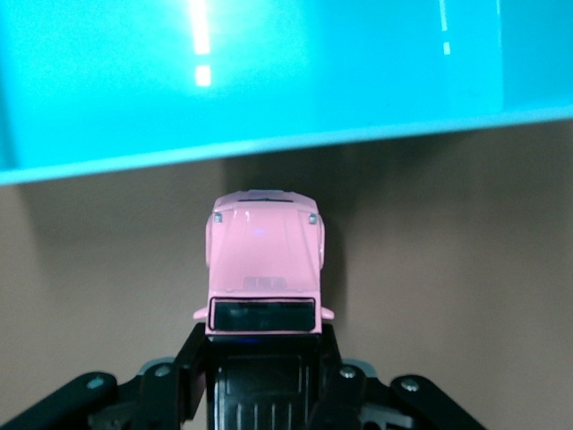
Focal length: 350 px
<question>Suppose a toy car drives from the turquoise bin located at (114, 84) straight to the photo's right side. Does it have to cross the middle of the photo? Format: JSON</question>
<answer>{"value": "yes"}</answer>
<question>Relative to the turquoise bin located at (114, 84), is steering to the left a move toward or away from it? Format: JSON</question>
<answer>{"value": "toward"}</answer>
